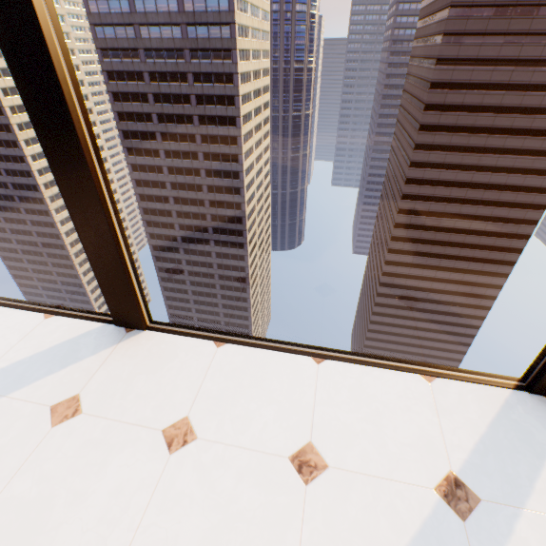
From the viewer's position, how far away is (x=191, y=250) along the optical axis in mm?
77000

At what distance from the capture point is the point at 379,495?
61.5 inches

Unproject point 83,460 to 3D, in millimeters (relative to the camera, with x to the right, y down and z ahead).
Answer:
(-1027, 1014, 1694)

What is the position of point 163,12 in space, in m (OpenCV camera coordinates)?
(-18.05, -42.88, 48.89)

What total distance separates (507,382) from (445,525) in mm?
1064

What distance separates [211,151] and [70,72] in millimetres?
64997

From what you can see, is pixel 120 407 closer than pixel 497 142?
Yes

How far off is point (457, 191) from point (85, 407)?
211 ft

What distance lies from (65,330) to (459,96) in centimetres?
5992

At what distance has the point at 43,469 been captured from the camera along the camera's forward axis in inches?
65.4

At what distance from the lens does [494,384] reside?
2042 mm

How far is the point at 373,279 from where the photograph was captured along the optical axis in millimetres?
78083

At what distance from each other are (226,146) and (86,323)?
6316cm

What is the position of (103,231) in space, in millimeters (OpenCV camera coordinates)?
(-1071, -265, 1925)

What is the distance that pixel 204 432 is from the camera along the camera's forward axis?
181cm

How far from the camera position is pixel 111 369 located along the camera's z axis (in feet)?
7.08

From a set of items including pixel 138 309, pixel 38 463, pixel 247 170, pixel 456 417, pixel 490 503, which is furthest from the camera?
pixel 247 170

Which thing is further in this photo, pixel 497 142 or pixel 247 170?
pixel 247 170

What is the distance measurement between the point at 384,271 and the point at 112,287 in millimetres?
69659

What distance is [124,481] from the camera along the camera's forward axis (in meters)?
1.61

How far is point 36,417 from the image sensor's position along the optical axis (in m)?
1.89

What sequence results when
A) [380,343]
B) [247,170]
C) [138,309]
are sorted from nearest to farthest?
[138,309] → [247,170] → [380,343]

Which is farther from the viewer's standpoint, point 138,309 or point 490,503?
point 138,309
